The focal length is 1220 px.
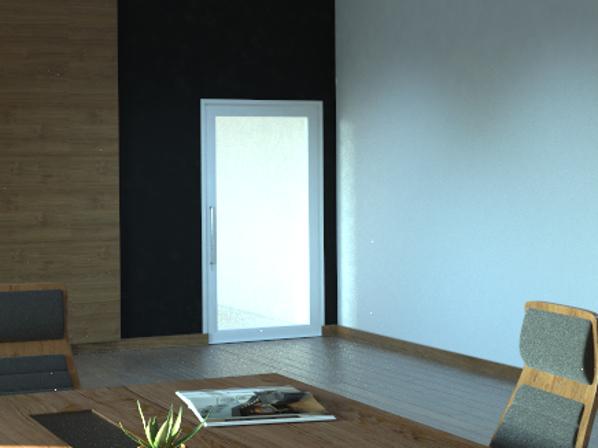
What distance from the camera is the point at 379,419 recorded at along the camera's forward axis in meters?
3.58

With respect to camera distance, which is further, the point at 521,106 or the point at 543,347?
the point at 521,106

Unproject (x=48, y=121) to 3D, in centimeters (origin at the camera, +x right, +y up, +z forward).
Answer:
(-206, 85, 992)

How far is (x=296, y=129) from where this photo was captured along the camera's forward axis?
11.1 metres

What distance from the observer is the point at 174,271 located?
10569 mm

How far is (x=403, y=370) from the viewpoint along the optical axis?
930 cm

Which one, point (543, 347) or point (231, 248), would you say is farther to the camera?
point (231, 248)

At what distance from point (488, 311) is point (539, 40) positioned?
6.74ft

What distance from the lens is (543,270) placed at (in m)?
8.55

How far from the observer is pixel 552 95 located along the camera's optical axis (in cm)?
841

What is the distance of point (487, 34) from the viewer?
9058 mm

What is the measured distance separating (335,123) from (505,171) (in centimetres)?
264

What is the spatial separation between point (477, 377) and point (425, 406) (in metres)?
1.19

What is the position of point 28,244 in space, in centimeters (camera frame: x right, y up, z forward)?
(-222, -17, 988)

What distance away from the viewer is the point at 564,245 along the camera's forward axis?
835cm

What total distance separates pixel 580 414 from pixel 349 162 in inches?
301

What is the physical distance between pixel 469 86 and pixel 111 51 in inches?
119

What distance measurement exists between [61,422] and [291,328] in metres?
7.57

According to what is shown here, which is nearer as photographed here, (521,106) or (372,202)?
(521,106)

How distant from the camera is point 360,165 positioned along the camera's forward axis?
1084 cm

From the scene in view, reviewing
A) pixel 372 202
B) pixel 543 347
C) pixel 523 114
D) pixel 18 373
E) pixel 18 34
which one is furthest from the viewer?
pixel 372 202

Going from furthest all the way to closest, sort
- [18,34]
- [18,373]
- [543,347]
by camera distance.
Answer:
[18,34], [18,373], [543,347]

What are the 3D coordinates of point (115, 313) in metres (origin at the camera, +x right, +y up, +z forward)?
(-1.55, -0.75, 10.24)
